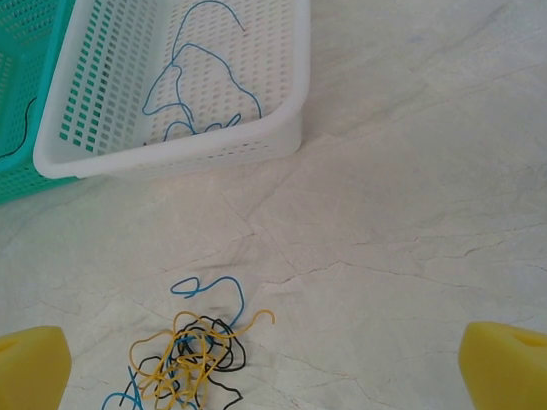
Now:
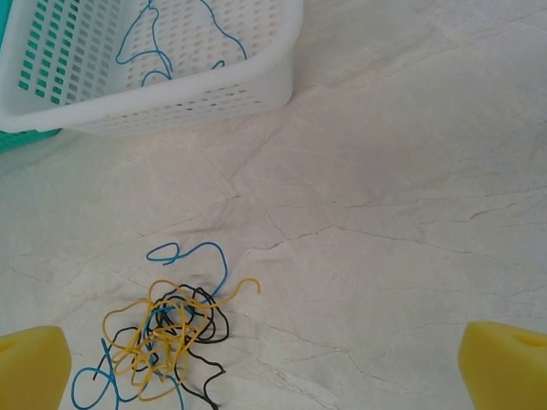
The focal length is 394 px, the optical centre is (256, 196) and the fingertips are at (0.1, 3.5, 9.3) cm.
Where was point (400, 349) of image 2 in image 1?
[404, 376]
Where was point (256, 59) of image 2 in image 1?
[270, 118]
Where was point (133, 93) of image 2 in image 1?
[162, 146]
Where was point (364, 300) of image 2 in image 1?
[370, 330]
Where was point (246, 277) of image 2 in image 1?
[261, 309]
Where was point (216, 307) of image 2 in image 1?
[234, 337]
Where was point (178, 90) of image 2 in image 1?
[201, 144]
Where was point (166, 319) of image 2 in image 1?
[187, 348]
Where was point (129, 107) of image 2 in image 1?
[158, 158]
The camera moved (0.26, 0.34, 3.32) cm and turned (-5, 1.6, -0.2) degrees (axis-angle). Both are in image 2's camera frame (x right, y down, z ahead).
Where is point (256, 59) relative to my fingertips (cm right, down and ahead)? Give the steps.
In image 1: (270, 118)
Lens distortion: small
Corrected for the turn = (270, 118) rotated by (5, -1.6, 0.2) degrees = (260, 82)
Parallax in y = 82 - 59 = 23 px
Pixels from centre = 82 - 196 = -114 px
Depth = (focal length * move down - pixels from centre * move ahead) / parallax = (394 * 0.34 - (-114) * 3.32) / 23 = (133.96 - (-378.48)) / 23 = 512.44 / 23 = 22.3 cm
Right of the camera = (x - centre x) * depth / focal length = (256 - 256) * 22.3 / 394 = 0.0 cm
Down from the camera = (y - centre y) * depth / focal length = (59 - 196) * 22.3 / 394 = -7.8 cm
From the fingertips = (right, down, depth) - fingertips = (0.0, -7.8, 22.3) - (0.1, 3.5, 9.3) = (-0.1, -11.3, 13.0) cm
If I closed now, would that point be between the fingertips? no
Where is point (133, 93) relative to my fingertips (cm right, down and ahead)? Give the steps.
In image 1: (162, 146)
Lens distortion: small
Corrected for the turn = (162, 146) rotated by (5, -1.6, 0.2) degrees = (149, 110)
Parallax in y = 110 - 93 = 17 px
Pixels from centre = 110 - 196 = -86 px
Depth = (focal length * move down - pixels from centre * move ahead) / parallax = (394 * 0.34 - (-86) * 3.32) / 17 = (133.96 - (-285.52)) / 17 = 419.48 / 17 = 24.7 cm
Right of the camera = (x - centre x) * depth / focal length = (133 - 256) * 24.7 / 394 = -7.7 cm
Down from the camera = (y - centre y) * depth / focal length = (93 - 196) * 24.7 / 394 = -6.5 cm
From the fingertips = (right, down, depth) - fingertips = (-7.7, -6.5, 24.7) - (0.1, 3.5, 9.3) = (-7.8, -10.0, 15.4) cm
If I closed now, would that point be between the fingertips? no
